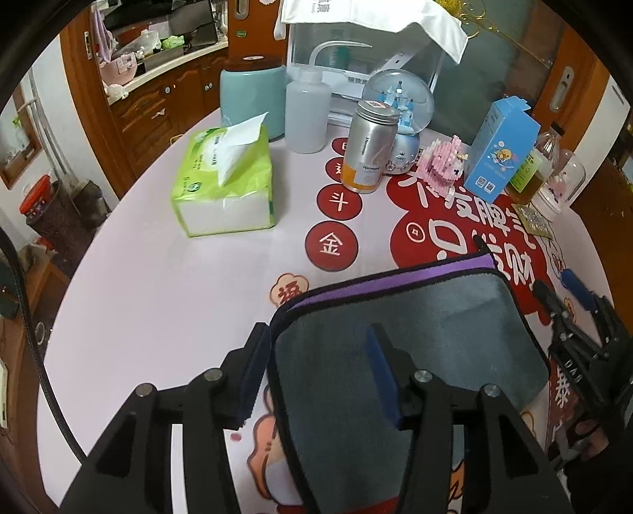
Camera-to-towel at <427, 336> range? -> I'd estimate 20.1 centimetres.
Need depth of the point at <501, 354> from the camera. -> It's 18.8 centimetres away.
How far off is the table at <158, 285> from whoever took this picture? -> That's 21.1 centimetres.
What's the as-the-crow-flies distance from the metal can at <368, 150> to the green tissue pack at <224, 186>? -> About 16.1 centimetres.
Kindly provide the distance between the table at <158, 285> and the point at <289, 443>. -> ~19.1 centimetres
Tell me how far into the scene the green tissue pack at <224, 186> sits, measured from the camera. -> The camera is 20.5 centimetres from the green tissue pack at <224, 186>.
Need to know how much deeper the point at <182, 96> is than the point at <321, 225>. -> Around 75.8 centimetres deeper.
